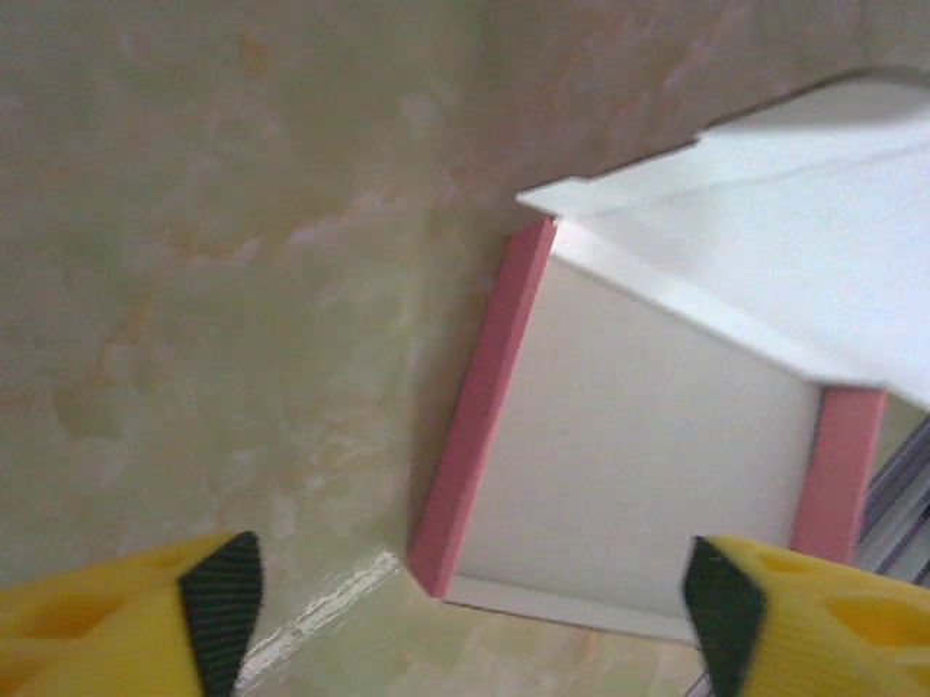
Operator: Fingertips to the paper box at pixel (640, 465): how far? Answer in a sentence.
Robot: Measured from the fingertips, the paper box at pixel (640, 465) is 6.7 inches away.
